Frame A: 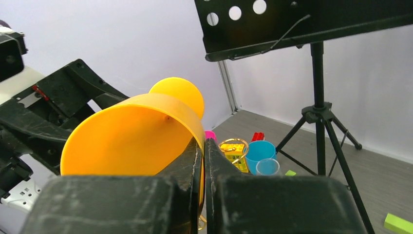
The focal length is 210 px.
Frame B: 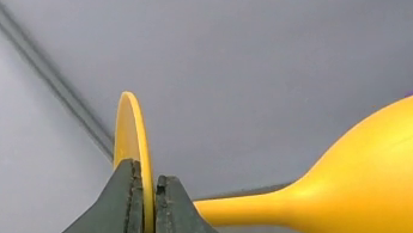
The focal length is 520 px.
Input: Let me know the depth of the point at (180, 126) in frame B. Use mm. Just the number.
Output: 1005
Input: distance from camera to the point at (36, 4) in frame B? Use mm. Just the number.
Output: 900
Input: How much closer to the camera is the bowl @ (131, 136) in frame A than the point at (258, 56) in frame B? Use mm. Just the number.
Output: 697
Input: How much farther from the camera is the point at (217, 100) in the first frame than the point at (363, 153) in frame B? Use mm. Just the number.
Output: 915
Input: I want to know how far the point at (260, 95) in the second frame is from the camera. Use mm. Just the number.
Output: 909
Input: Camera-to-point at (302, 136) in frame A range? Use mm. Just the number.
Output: 792
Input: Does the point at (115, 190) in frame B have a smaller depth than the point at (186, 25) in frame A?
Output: yes
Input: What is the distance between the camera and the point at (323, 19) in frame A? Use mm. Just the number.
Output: 330
